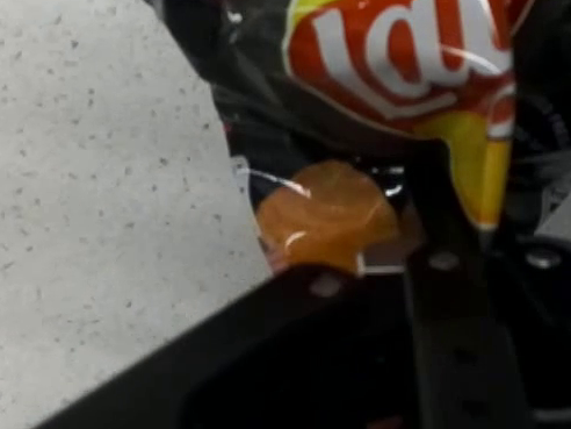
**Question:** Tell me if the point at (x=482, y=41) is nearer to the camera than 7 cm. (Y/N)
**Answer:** N

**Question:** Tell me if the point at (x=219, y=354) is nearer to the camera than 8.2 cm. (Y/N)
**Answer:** N

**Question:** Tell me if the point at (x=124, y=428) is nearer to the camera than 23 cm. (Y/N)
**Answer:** Y

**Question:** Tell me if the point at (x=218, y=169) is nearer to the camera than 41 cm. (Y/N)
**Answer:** Y

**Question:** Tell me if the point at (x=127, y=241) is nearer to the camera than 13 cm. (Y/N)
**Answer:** N

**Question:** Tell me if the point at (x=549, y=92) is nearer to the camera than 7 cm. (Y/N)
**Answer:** N

